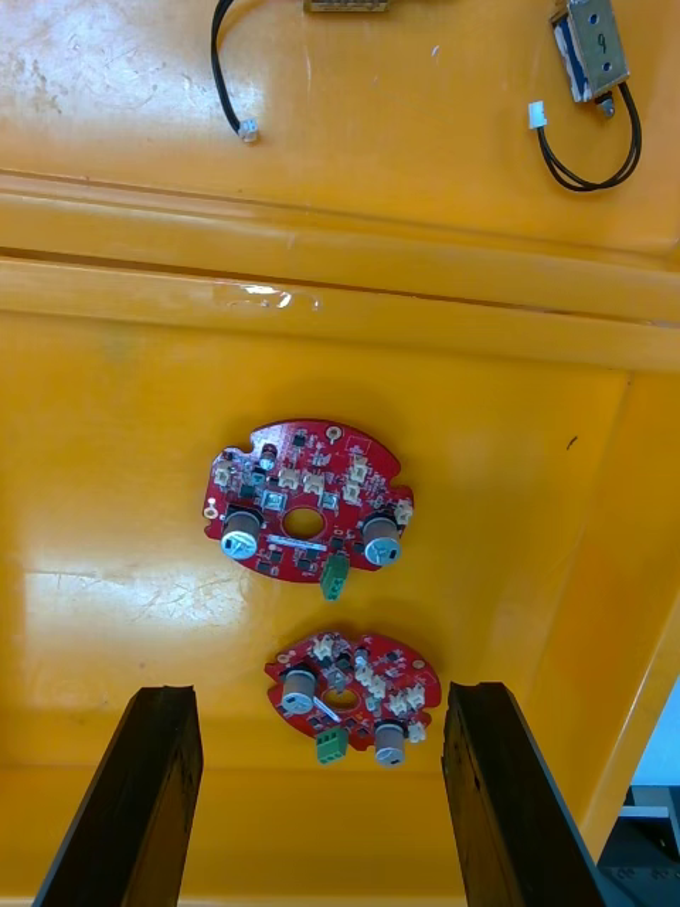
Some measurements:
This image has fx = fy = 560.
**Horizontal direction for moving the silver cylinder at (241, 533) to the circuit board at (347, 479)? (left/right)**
Right.

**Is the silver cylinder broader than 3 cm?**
No.

